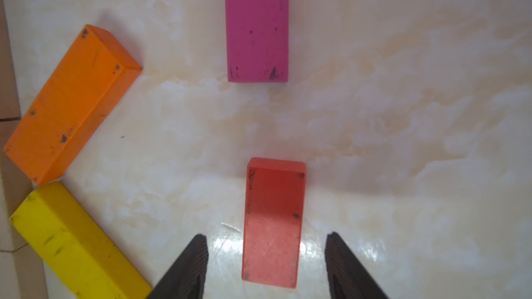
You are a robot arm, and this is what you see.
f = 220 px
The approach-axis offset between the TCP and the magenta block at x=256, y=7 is 47 millimeters.
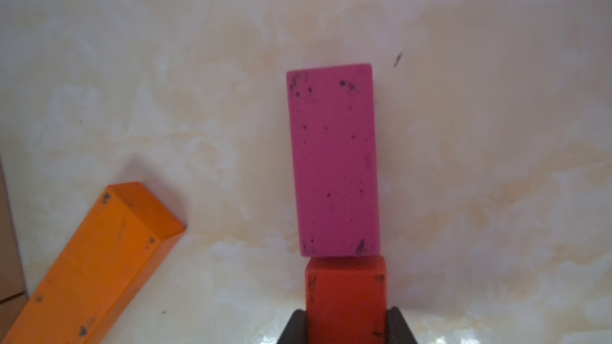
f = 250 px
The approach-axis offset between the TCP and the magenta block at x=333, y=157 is 18 millimeters.
